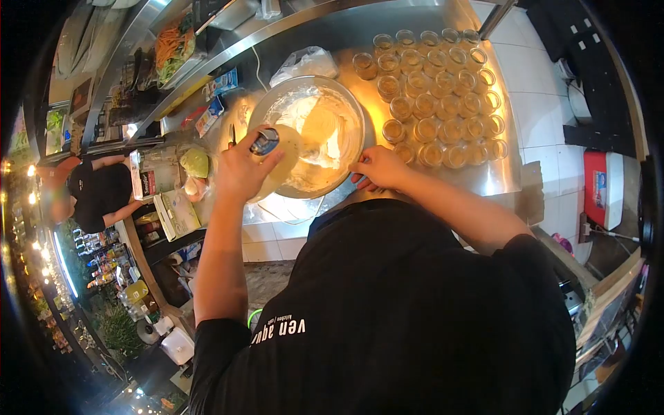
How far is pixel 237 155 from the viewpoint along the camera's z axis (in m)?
0.35

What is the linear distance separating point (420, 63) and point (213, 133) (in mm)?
781

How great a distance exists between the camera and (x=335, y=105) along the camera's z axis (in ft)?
1.69

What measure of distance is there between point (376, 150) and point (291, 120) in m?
0.29

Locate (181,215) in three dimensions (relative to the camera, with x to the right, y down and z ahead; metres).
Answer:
(-0.670, 0.021, 0.795)

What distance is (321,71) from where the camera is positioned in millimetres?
489

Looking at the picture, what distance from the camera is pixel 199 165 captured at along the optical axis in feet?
2.35

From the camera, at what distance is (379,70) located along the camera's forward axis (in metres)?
0.48

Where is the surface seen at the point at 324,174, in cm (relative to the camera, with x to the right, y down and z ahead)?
(-1.6, -9.8, 57.1)

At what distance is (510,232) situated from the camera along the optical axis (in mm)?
265

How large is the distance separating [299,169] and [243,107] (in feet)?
1.11

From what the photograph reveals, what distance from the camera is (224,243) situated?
34.7 centimetres

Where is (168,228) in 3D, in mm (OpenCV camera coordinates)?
(-689, 77, 717)

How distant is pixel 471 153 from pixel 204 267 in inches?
26.48

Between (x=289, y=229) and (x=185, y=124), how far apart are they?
1.09 m

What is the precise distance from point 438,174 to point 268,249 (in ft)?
5.01

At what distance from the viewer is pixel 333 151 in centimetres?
55.3

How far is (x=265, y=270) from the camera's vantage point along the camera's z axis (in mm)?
1607
